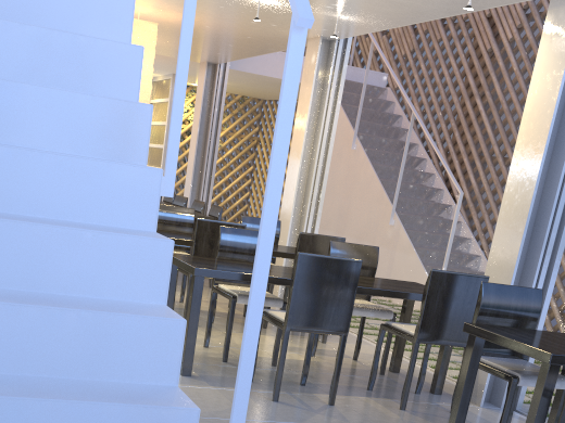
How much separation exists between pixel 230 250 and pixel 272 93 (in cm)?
486

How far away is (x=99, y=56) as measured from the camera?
5.20ft

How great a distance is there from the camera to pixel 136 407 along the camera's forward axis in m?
1.07

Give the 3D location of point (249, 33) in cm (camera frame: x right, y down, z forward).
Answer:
(-17, -81, 480)

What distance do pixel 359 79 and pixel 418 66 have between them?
41 centimetres

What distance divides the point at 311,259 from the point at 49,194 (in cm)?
122

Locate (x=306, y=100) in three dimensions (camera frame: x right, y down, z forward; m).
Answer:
(0.11, -0.48, 4.60)

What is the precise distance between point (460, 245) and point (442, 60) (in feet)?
4.29

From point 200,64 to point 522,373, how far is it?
450cm

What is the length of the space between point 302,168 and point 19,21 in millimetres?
3061

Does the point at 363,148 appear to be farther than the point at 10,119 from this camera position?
Yes

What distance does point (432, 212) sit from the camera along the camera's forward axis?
5934 millimetres

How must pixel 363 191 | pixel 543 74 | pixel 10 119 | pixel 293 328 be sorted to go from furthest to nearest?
pixel 363 191
pixel 543 74
pixel 293 328
pixel 10 119

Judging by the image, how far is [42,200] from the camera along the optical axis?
1.35 meters

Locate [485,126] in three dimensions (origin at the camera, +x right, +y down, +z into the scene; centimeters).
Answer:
(122, -46, 592)

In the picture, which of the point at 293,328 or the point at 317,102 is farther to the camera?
the point at 317,102

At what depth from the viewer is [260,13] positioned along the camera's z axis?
166 inches

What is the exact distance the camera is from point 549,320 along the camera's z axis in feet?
16.9

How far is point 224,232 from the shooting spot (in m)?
3.13

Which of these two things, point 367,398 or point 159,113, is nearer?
point 367,398

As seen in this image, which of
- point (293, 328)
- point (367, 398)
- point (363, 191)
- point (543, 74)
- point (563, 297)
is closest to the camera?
point (293, 328)

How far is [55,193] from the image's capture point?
53.3 inches

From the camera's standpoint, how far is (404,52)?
22.3 ft
